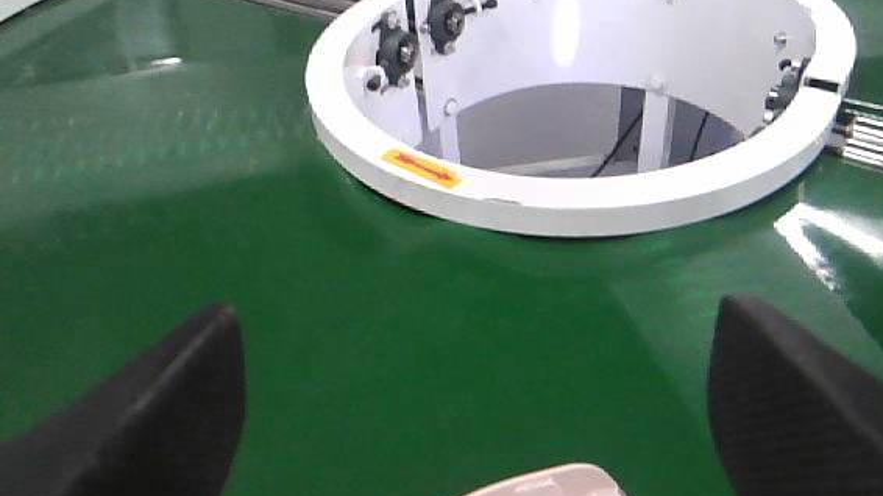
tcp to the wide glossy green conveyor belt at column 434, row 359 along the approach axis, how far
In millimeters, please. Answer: About 358 millimeters
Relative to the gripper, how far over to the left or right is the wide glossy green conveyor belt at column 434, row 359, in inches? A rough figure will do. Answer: Left: 1 inch
